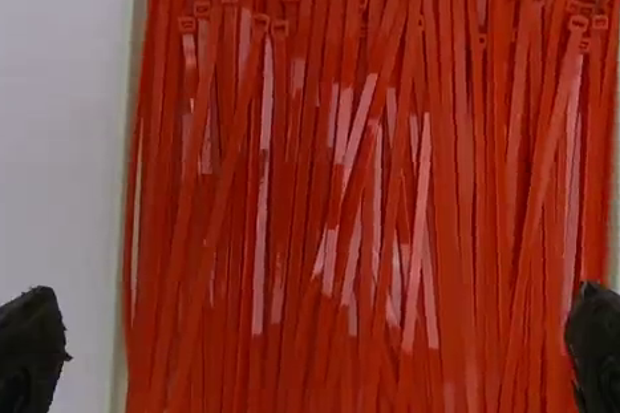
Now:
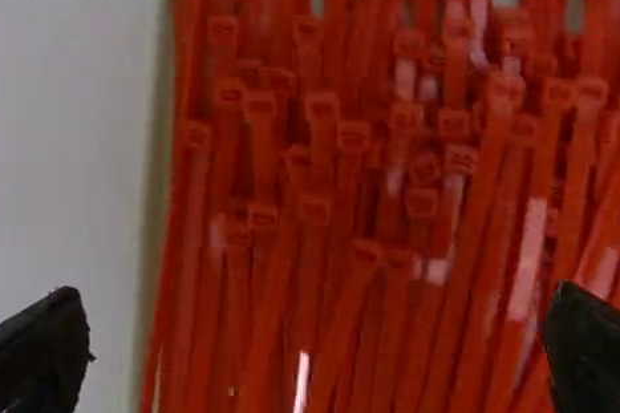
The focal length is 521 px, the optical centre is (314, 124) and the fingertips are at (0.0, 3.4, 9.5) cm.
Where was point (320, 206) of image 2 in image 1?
out of view
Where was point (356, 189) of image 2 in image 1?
out of view
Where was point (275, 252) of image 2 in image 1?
[209, 26]
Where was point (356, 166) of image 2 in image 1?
out of view
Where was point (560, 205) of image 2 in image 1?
out of view
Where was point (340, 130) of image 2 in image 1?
out of view
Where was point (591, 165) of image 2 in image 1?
out of view
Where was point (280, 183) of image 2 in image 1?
out of view
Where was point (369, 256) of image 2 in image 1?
[262, 21]
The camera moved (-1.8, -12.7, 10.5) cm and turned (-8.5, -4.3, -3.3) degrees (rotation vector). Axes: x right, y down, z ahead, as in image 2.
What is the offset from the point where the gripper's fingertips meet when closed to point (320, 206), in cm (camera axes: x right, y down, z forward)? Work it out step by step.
In image 1: out of view, so can't triangulate
Estimated depth ~ 14.9 cm
Right of the camera = (x - centre x) * depth / focal length = (320 - 314) * 14.9 / 521 = 0.2 cm
Down from the camera = (y - centre y) * depth / focal length = (206 - 124) * 14.9 / 521 = 2.3 cm
From the fingertips = (right, down, depth) - fingertips = (0.2, 2.3, 14.9) - (0.0, 3.4, 9.5) = (0.2, -1.1, 5.4) cm
Between the fingers? no
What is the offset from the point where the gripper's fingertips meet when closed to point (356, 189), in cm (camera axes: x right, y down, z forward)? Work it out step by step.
In image 1: out of view, so can't triangulate
Estimated depth ~ 14.8 cm
Right of the camera = (x - centre x) * depth / focal length = (356 - 314) * 14.8 / 521 = 1.2 cm
Down from the camera = (y - centre y) * depth / focal length = (189 - 124) * 14.8 / 521 = 1.8 cm
From the fingertips = (right, down, depth) - fingertips = (1.2, 1.8, 14.8) - (0.0, 3.4, 9.5) = (1.2, -1.6, 5.3) cm
Between the fingers? no
